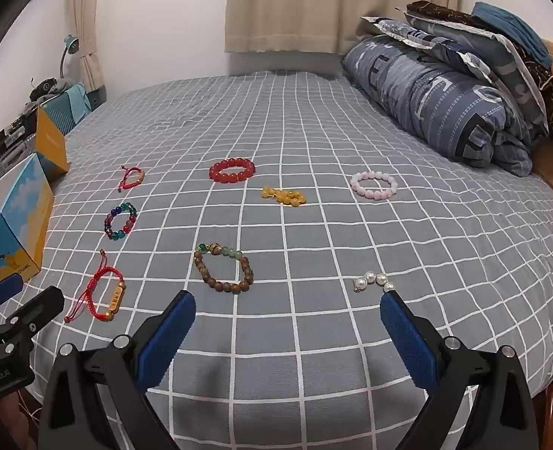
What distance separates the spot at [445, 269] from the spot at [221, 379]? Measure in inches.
around 9.8in
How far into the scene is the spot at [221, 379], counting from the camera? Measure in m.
around 0.138m
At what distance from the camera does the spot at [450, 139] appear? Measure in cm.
around 40.0cm
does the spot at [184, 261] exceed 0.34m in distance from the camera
no
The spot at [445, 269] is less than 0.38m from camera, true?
yes
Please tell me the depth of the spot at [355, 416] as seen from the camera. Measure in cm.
around 11.2cm
